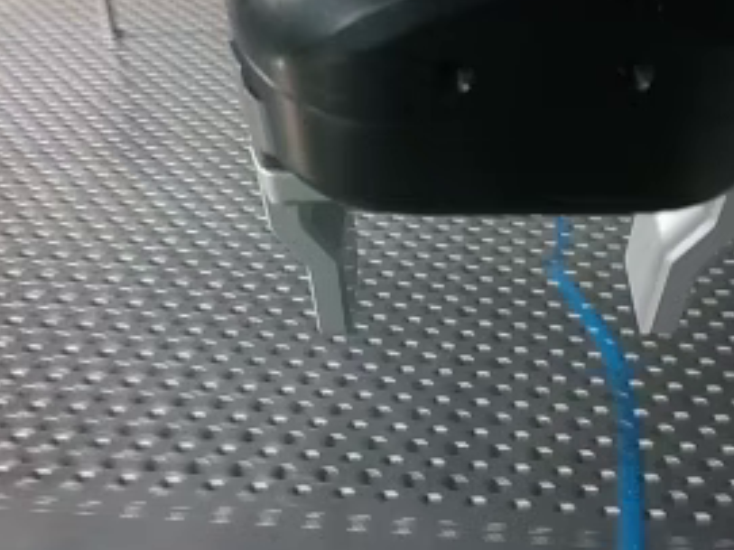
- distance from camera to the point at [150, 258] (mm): 517
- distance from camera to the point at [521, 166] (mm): 89
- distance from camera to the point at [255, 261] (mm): 510
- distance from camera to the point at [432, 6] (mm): 76
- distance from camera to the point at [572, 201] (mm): 92
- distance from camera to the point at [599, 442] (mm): 394
